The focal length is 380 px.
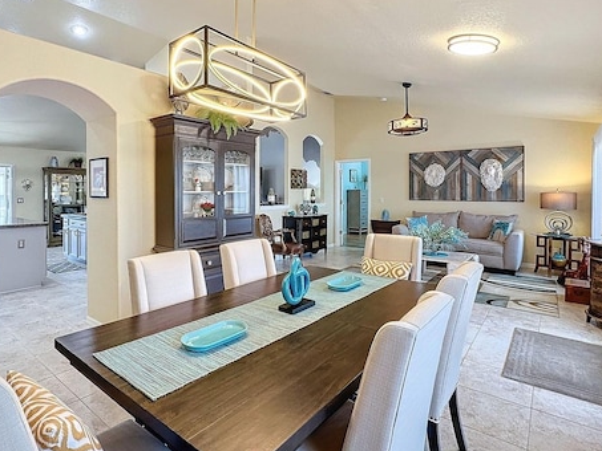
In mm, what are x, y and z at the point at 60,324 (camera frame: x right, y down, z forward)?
(-2428, 991, 3666)

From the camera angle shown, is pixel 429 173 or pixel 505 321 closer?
pixel 505 321

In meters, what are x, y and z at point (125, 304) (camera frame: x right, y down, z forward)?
(-1.64, 0.73, 3.43)

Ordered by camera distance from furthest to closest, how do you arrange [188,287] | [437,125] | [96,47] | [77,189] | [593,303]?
[77,189], [437,125], [96,47], [593,303], [188,287]

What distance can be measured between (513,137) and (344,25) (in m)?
5.32

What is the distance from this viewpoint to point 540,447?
2.26 m

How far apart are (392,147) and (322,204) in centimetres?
195

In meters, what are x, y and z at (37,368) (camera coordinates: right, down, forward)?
(-2.01, 1.08, 2.78)

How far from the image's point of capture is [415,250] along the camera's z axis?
312cm

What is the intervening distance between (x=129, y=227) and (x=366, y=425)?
2920 millimetres

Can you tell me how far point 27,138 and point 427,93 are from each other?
7898mm

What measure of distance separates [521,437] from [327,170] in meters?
6.91

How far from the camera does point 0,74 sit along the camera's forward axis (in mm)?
2405

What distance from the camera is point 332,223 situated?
9.02 m

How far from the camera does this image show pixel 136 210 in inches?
136

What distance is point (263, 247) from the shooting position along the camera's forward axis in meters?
2.97

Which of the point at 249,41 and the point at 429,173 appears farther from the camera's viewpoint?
the point at 429,173

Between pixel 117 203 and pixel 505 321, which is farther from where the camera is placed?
pixel 505 321

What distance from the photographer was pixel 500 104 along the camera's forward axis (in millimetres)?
5769

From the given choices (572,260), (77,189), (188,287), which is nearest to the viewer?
(188,287)

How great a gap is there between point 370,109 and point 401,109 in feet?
2.28

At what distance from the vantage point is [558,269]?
6411 millimetres

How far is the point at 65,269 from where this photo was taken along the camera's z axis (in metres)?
6.17
